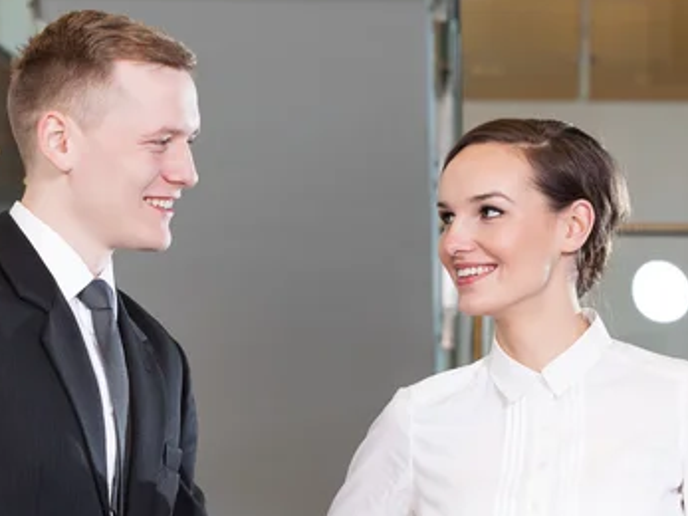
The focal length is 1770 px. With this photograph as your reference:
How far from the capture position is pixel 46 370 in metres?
1.85

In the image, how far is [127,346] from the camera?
198 cm

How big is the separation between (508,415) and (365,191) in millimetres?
5112

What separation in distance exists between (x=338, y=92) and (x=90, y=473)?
4.96m

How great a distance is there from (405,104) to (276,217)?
81cm

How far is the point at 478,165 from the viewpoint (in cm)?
205

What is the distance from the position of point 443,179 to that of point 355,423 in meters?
6.21

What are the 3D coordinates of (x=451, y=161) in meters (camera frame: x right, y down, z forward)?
(0.13, -0.11, 2.10)

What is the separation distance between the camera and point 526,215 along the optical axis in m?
2.05

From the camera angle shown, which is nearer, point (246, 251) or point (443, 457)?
point (443, 457)

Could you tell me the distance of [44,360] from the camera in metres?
1.86

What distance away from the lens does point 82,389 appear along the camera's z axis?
1865 millimetres

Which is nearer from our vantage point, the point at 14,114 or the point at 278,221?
the point at 14,114

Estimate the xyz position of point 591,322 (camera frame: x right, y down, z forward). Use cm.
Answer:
(29, 8, 211)

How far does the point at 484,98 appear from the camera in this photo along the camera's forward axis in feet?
43.1

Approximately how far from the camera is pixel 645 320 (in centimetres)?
830

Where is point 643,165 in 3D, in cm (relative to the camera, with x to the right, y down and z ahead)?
(226, -70, 1343)

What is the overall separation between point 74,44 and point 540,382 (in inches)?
25.6

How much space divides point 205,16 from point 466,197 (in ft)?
14.6

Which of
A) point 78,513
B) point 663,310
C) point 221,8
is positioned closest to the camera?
point 78,513

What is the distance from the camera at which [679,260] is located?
8.46 meters

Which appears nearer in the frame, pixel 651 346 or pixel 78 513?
pixel 78 513

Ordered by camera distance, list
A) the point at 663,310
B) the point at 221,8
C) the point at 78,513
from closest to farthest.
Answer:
the point at 78,513, the point at 221,8, the point at 663,310
